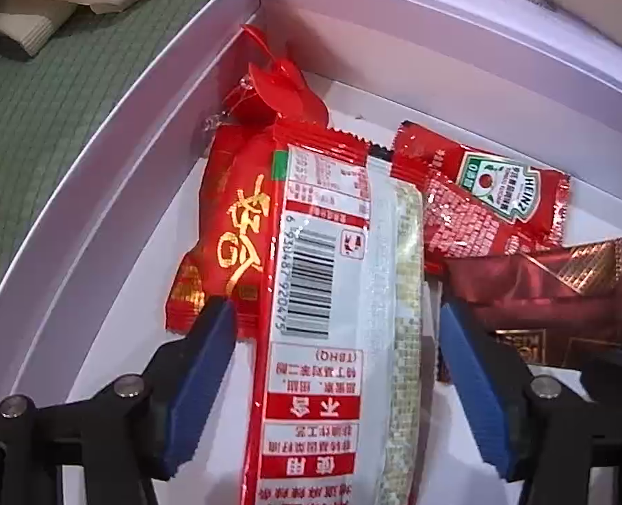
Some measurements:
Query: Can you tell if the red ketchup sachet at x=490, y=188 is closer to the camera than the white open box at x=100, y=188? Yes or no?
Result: No.
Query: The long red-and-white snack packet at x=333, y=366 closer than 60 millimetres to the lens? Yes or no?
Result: No.
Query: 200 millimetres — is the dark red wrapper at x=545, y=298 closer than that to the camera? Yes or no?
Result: Yes.
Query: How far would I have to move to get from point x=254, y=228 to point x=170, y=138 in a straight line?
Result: 44 millimetres.
